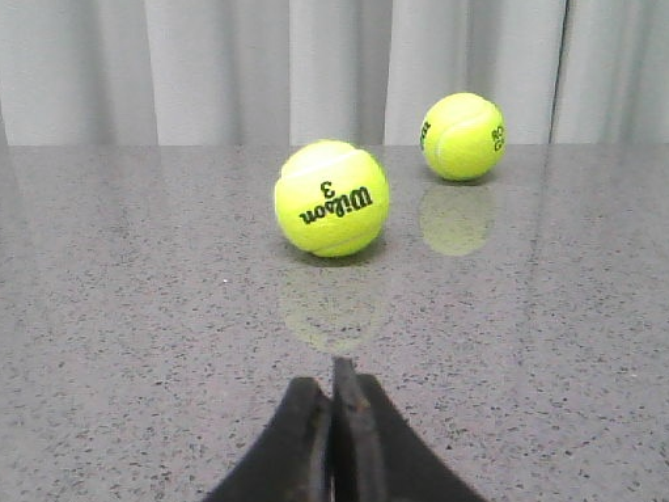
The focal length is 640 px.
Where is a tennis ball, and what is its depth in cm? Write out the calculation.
Position in the image: (333, 189)
Endpoints: (331, 140), (331, 256)
Size in pixels = 256 − 140 = 116 px
True size ≈ 6.7 cm
Depth = focal length × true size / size in pixels = 640 × 6.7 / 116 = 37.0 cm
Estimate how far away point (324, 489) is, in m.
0.10
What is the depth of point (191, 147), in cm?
66.5
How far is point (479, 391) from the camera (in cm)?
26.2
